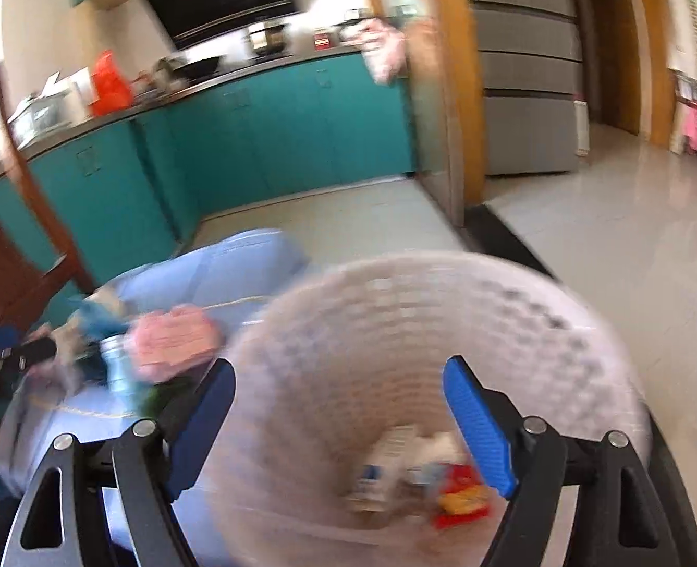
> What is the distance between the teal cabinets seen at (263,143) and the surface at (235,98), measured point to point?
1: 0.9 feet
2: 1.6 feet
1
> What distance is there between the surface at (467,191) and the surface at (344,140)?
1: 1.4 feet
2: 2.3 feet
2
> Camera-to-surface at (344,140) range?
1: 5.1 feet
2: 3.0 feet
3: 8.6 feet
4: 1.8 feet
1
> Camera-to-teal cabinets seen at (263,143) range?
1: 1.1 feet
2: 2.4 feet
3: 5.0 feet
3
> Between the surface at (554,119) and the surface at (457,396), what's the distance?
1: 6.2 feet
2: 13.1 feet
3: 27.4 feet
1
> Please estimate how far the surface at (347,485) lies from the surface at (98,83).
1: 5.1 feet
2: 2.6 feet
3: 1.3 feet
1
